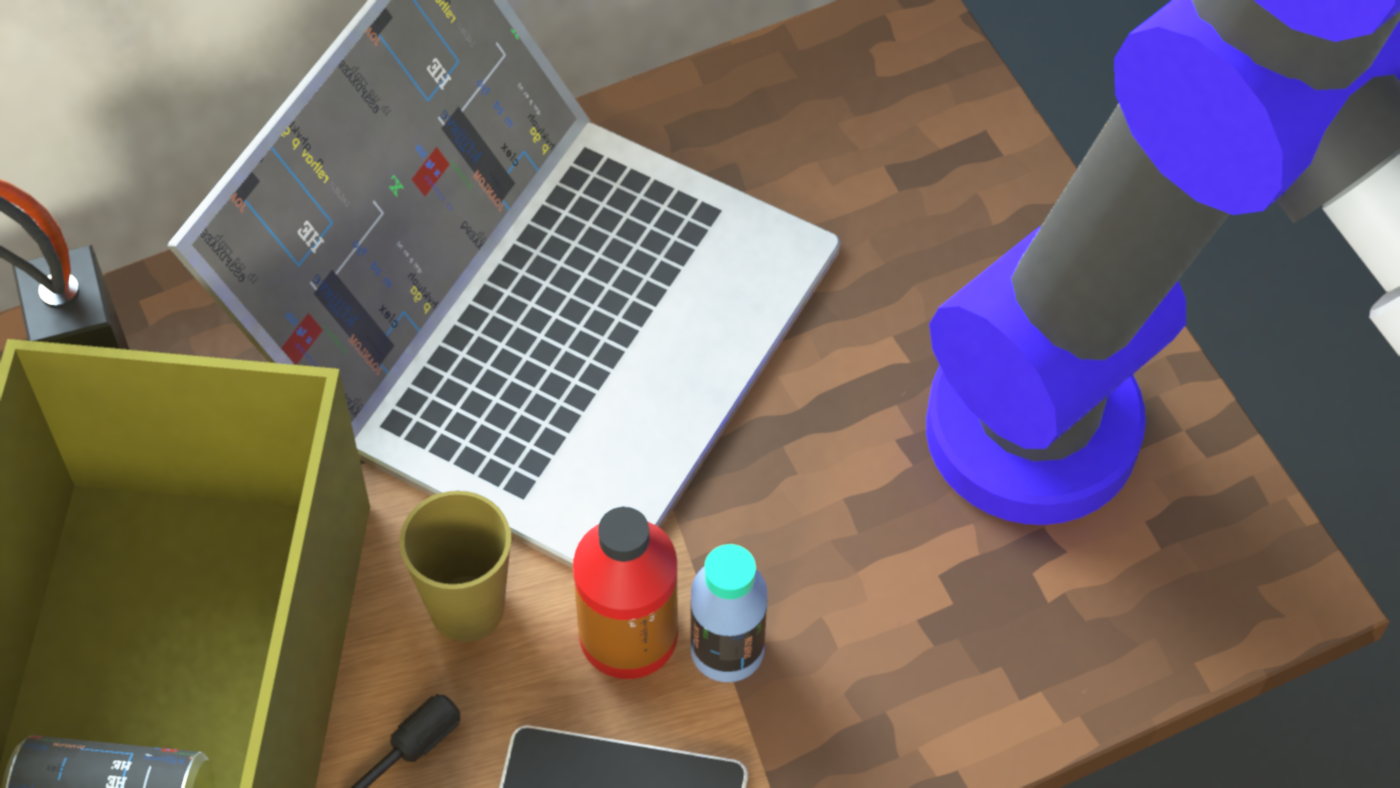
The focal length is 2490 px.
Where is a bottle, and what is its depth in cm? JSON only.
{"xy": [626, 594], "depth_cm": 146.5}
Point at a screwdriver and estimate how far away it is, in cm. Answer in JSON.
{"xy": [417, 735], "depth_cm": 150.8}
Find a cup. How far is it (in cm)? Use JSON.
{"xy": [459, 555], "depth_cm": 156.6}
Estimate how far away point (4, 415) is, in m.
1.468
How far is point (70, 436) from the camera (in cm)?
156.2
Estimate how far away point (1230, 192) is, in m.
1.218
